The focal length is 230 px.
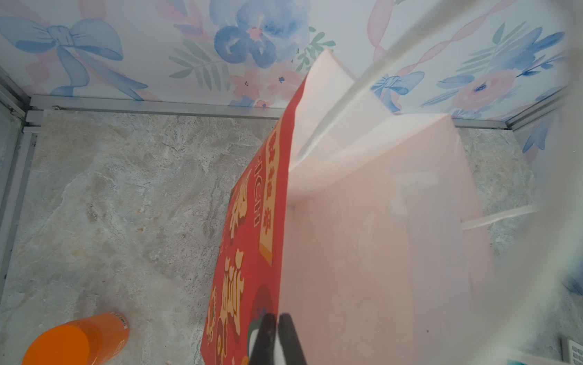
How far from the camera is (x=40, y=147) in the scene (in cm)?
34.2

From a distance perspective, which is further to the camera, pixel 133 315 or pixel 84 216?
pixel 84 216

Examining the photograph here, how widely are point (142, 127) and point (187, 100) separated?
0.098 meters

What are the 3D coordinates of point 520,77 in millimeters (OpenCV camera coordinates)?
(531, -227, 577)

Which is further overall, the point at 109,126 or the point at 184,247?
the point at 109,126

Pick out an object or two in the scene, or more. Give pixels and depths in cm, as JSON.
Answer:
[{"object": "orange bottle", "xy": [71, 353], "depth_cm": 19.8}]

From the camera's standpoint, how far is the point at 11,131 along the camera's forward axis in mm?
356

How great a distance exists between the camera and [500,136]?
2.240 feet

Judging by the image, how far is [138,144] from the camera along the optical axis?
38.7cm

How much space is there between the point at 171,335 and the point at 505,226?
0.726 m

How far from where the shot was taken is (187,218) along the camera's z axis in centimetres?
36.9

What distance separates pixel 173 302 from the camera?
0.323m

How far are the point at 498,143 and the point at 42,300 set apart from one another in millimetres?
1003

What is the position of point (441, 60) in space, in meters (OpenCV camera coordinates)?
(0.299, -0.227, 0.488)

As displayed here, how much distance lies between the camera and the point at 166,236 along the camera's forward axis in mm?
351

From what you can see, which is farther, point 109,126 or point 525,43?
point 525,43

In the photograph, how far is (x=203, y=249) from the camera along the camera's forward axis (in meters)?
0.359

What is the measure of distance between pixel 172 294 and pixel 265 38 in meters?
0.392
